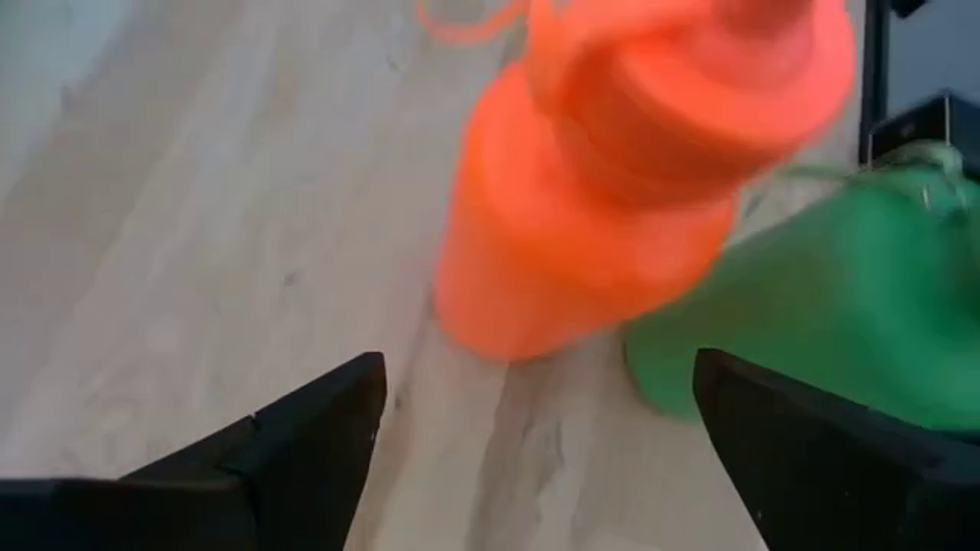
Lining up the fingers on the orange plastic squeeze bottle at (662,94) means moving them 0.6 inches to the right and 2.2 inches up.
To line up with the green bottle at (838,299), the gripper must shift right.
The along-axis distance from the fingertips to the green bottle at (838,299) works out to 1.1 inches.
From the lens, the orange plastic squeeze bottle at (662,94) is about 3.0 inches away.
